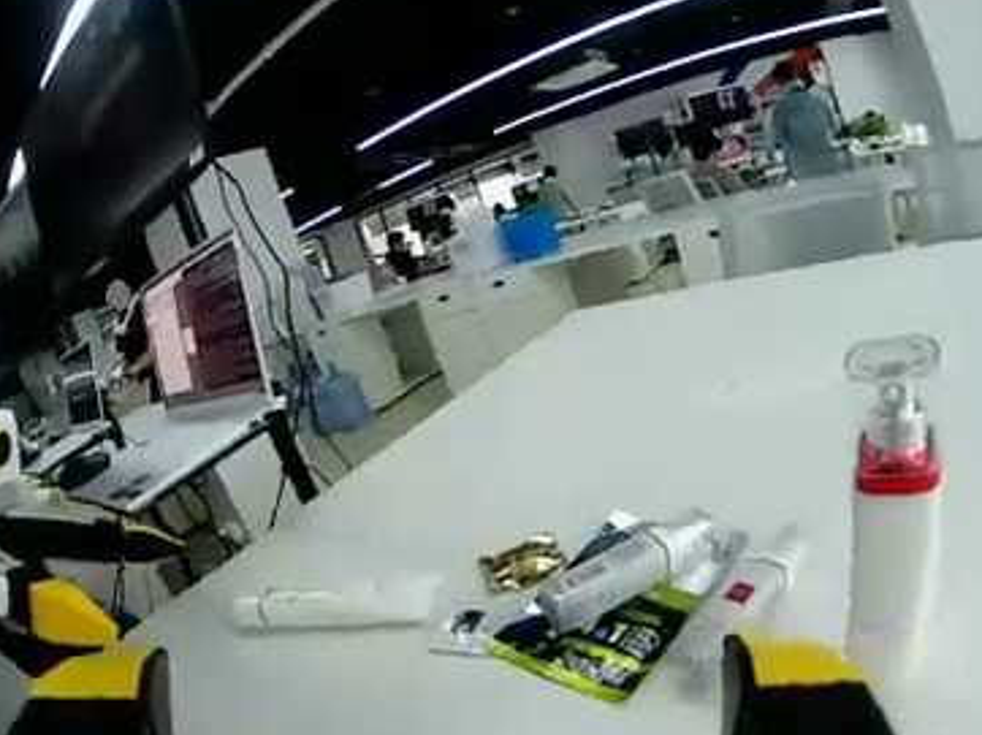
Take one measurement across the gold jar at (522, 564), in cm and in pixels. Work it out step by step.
Physical size ≈ 6.5 cm
Edges: (483, 580), (561, 549)
Apparent size = √((561 − 483)² + (580 − 549)²) = 84 px
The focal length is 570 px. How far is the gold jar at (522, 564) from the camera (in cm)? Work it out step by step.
Distance = focal length × physical size / apparent size = 570 × 6.5 / 84 = 44.1 cm
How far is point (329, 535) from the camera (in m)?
0.61
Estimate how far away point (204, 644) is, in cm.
46.0
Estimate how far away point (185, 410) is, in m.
0.86
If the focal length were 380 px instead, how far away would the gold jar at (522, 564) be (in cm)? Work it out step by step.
Distance = focal length × physical size / apparent size = 380 × 6.5 / 84 = 29.4 cm
